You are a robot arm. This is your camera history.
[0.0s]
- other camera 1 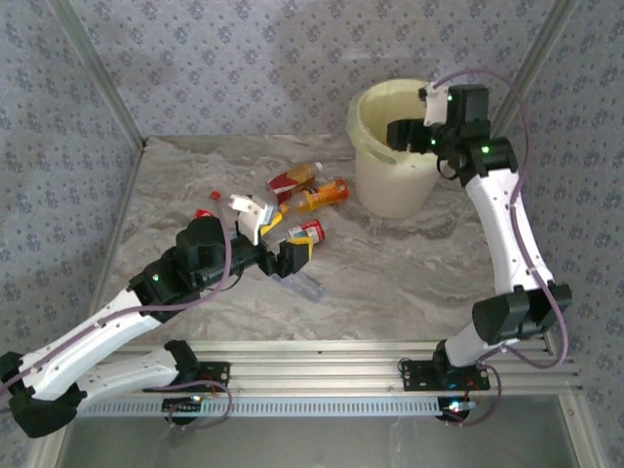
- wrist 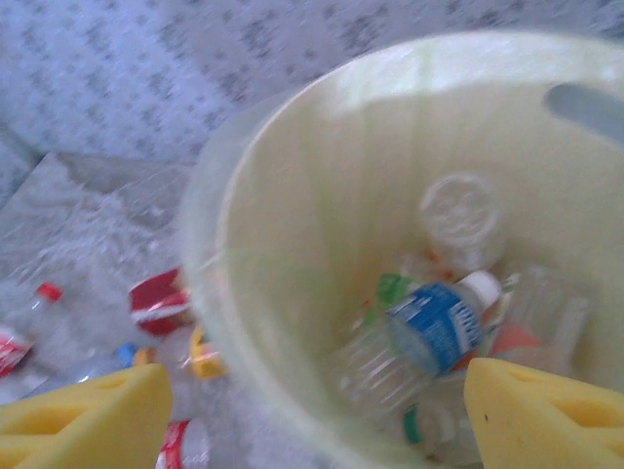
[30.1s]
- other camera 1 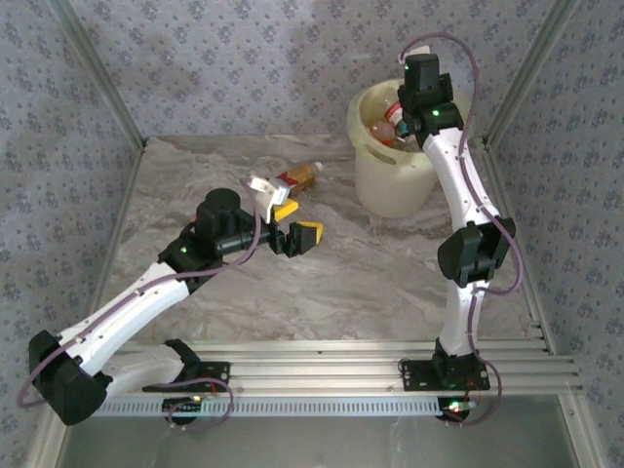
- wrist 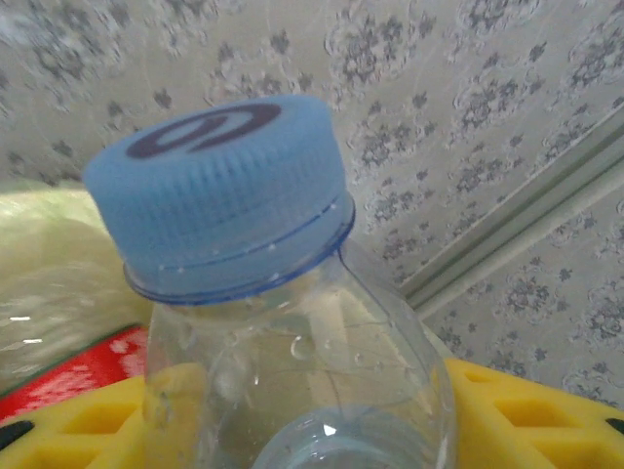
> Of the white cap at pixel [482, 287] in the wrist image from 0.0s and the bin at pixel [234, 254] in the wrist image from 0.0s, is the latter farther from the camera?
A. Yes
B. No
B. No
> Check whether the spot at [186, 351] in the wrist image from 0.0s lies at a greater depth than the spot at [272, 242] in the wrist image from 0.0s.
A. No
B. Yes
B. Yes
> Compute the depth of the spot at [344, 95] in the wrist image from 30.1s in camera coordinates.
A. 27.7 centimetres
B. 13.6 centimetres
A. 27.7 centimetres
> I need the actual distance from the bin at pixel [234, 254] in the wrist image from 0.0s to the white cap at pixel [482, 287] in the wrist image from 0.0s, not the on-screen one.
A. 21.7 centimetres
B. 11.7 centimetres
A. 21.7 centimetres
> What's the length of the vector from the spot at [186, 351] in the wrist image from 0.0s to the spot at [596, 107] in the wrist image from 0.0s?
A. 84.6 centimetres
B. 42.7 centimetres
B. 42.7 centimetres
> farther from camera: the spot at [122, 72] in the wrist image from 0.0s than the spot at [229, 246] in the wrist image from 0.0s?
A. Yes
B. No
A. Yes
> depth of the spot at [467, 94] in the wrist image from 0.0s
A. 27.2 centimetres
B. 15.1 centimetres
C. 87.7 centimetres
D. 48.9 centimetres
A. 27.2 centimetres
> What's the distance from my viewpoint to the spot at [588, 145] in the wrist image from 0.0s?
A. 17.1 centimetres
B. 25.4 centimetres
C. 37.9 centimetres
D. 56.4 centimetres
B. 25.4 centimetres
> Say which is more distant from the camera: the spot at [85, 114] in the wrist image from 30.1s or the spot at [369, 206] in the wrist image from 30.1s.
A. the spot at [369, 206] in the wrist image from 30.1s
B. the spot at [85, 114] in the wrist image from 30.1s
A. the spot at [369, 206] in the wrist image from 30.1s
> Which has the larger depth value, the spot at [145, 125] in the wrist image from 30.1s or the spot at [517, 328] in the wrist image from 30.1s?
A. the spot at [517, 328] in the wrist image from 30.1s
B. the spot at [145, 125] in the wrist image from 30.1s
A. the spot at [517, 328] in the wrist image from 30.1s
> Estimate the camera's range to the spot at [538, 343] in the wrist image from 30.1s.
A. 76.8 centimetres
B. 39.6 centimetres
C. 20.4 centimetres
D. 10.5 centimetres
B. 39.6 centimetres
